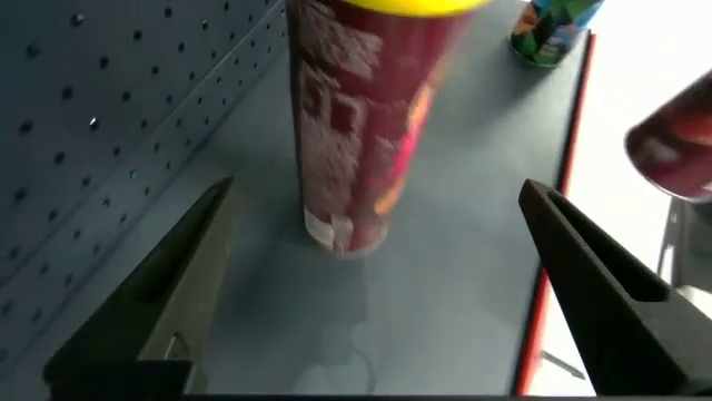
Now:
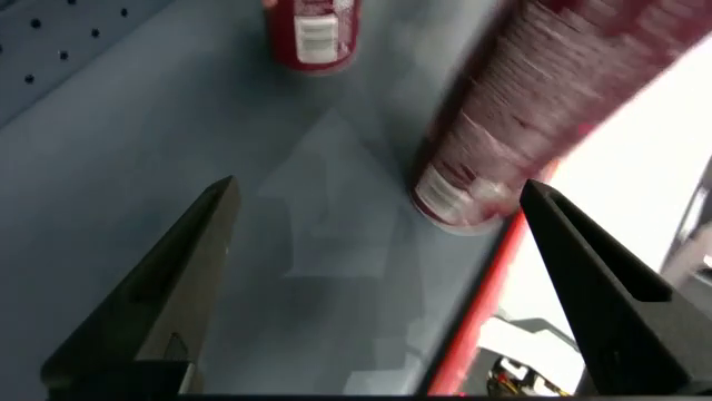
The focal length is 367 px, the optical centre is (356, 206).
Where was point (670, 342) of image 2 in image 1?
on the gripper
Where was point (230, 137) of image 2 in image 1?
[265, 305]
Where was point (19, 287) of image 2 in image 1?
out of view
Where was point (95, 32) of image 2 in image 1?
[122, 218]
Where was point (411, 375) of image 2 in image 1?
out of view
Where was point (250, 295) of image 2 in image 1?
out of view
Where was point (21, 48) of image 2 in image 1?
[63, 260]
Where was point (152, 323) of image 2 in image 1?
on the gripper
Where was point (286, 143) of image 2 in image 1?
[317, 302]
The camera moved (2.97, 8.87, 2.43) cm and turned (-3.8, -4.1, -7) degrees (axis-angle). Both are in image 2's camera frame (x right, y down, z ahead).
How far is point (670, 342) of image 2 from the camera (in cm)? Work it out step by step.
Match in image 1: it moves with the camera, so can't triangulate
Estimated depth ≈ 6.9 cm
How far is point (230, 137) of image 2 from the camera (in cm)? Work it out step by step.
Match in image 1: (265, 305)
Lens distortion: small
Corrected for the turn = (265, 305) rotated by (3.8, 4.1, 7) degrees = (284, 268)
Disparity in y = 268 − 137 = 131 px
Pixels from centre = 268 − 206 = 62 px
Depth = (focal length × move down − pixels from centre × move ahead) / disparity = (367 × 8.87 − 62 × 2.43) / 131 = (3255.29 − 150.66) / 131 = 3104.63 / 131 = 23.7 cm
